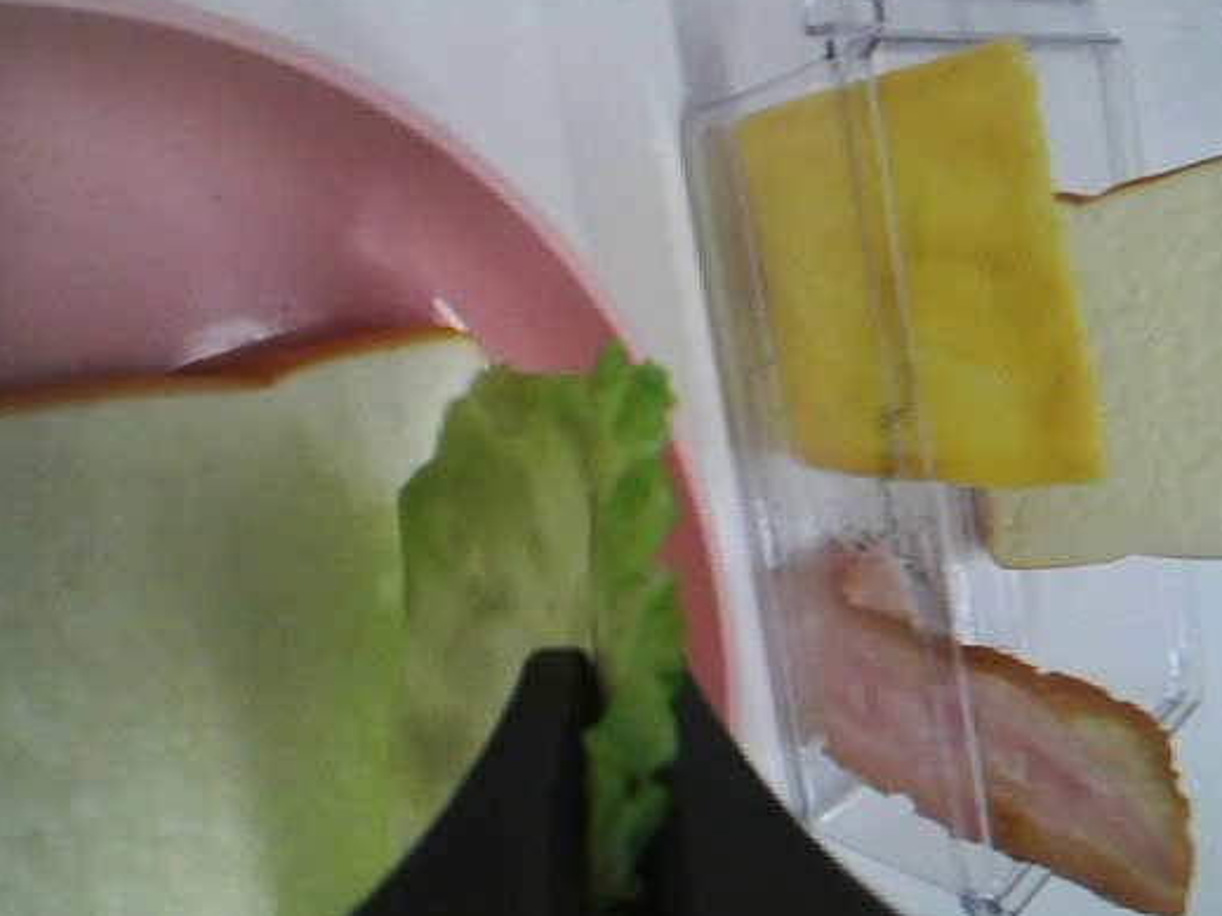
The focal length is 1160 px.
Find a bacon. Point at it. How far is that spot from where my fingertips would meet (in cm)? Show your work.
Where the fingertips would meet: pixel (593, 732), depth: about 12.1 cm
Bacon: pixel (1086, 801), depth: about 22.0 cm
Ahead = object depth - fingertip depth = 22.0 - 12.1 = 9.9 cm
Right of the fingertips: about 9.2 cm
Down from the fingertips: about 3.9 cm
Total distance = sqrt(ahead^2 + right^2 + down^2) = sqrt(9.9^2 + 9.2^2 + 3.9^2) = 14.1 cm
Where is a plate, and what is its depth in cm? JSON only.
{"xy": [104, 182], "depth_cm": 15.8}
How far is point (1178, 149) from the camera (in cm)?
48.4
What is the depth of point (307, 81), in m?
0.157
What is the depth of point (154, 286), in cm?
16.7
